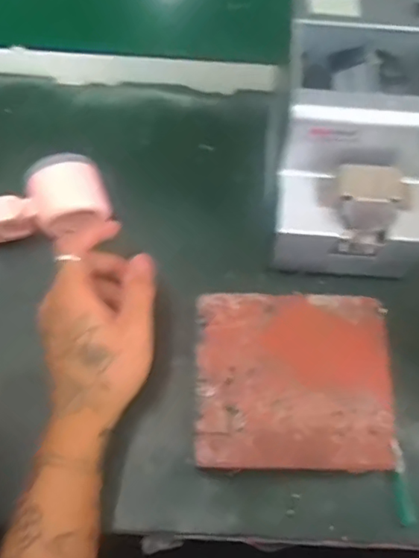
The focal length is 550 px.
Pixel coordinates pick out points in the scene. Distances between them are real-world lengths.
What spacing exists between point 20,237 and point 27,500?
0.22 meters

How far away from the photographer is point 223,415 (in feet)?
1.31

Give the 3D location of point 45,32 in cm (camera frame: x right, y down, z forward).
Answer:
(-39.0, -58.9, 133.0)

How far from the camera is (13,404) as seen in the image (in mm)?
453

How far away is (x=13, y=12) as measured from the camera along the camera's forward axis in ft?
4.17

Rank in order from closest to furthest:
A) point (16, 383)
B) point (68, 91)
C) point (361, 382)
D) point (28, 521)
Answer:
point (28, 521)
point (361, 382)
point (16, 383)
point (68, 91)

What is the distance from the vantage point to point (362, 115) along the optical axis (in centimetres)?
37.4

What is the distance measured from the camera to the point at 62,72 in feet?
1.85

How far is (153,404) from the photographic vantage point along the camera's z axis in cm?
44.7

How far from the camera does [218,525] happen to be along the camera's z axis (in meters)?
0.41

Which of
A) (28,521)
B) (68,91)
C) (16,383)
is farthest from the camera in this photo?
(68,91)

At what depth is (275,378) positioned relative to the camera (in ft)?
1.34

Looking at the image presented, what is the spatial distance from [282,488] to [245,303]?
144 mm

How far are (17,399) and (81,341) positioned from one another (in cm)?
11.8

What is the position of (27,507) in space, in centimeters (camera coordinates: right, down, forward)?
(-11.5, 14.6, 35.4)

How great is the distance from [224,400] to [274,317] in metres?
0.07

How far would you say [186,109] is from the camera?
0.52 meters

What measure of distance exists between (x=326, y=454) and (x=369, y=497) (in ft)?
0.21

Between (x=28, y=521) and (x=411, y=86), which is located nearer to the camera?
(x=28, y=521)

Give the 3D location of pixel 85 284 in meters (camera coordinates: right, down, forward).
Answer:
(-0.089, 0.004, 0.399)

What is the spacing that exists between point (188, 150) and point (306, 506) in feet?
1.07

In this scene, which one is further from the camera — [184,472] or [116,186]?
[116,186]

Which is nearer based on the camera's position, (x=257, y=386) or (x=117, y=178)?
(x=257, y=386)
